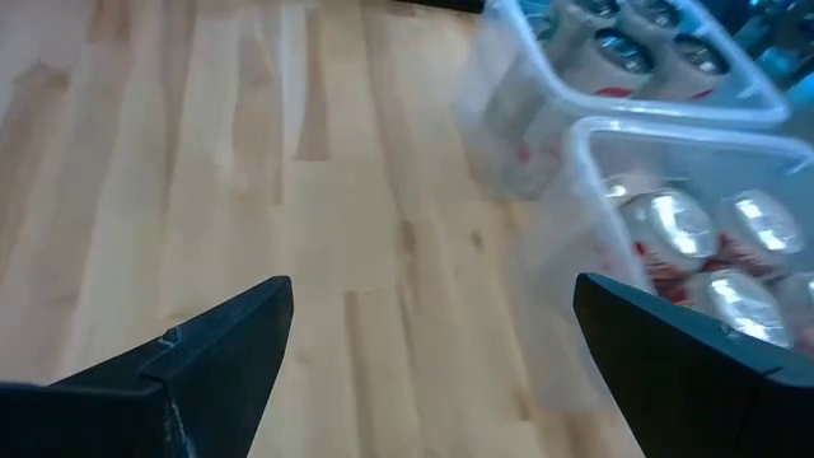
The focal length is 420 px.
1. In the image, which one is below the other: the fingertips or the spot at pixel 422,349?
The spot at pixel 422,349
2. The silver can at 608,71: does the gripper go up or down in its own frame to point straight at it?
Up
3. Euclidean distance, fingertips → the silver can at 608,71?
Approximately 280 mm
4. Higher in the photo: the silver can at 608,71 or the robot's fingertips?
The silver can at 608,71
